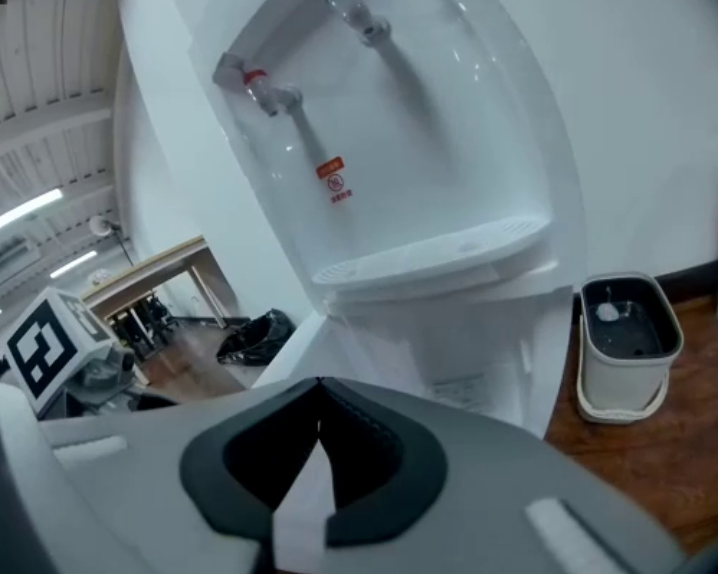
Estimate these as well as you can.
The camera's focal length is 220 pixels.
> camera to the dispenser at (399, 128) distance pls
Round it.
about 0.16 meters
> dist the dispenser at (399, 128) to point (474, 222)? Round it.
about 0.10 meters
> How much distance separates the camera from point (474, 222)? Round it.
about 0.17 meters
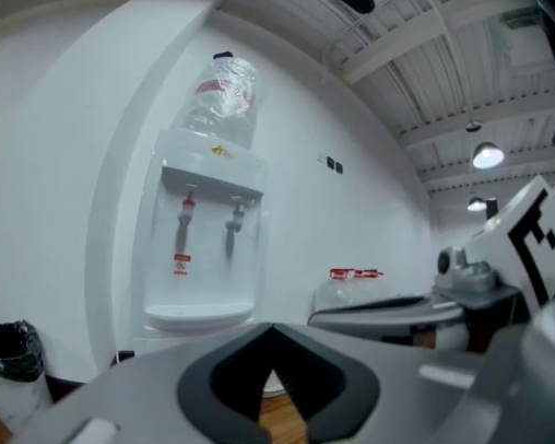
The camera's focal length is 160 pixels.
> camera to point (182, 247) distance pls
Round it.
about 0.30 meters
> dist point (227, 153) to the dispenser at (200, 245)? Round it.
about 0.22 meters
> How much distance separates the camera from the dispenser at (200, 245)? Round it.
about 0.33 meters
